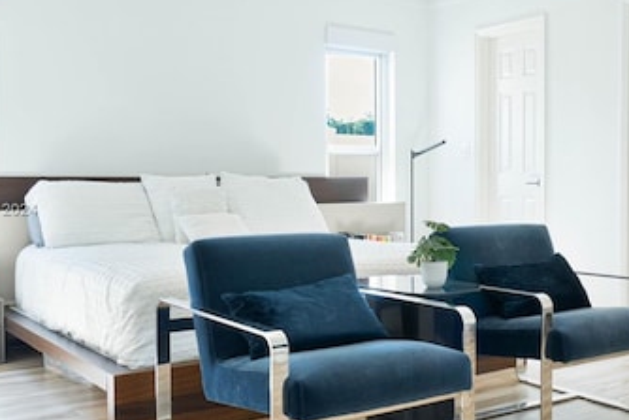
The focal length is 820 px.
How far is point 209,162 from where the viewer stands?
593 cm

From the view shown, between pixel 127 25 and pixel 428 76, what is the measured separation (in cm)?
264

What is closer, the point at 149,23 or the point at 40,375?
the point at 40,375

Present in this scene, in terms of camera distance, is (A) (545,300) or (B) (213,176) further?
(B) (213,176)

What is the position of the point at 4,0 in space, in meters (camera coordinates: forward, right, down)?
(5.19, -1.86, -1.27)

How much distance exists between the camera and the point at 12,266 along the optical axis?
4.98 metres

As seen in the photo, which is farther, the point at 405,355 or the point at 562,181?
the point at 562,181

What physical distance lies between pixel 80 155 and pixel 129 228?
2.74 ft

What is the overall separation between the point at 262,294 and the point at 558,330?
3.69ft

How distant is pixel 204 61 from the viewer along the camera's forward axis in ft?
19.3

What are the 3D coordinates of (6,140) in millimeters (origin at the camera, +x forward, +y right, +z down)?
(5199, -1856, -423)

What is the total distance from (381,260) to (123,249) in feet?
4.55

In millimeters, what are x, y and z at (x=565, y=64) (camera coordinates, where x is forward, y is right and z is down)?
(5757, 1815, -1048)

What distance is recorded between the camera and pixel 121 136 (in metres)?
5.58

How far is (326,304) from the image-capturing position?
2.85 m

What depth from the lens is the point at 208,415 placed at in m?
3.34

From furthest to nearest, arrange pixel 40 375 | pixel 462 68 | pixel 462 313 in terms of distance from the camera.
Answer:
pixel 462 68 > pixel 40 375 > pixel 462 313

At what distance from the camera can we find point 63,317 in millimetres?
3965

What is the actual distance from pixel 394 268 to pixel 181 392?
1.25 m

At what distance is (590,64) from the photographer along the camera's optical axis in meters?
5.58

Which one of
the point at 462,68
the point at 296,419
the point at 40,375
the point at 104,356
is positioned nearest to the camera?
the point at 296,419

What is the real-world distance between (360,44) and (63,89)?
2.37 metres

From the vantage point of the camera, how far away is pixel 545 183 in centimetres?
596
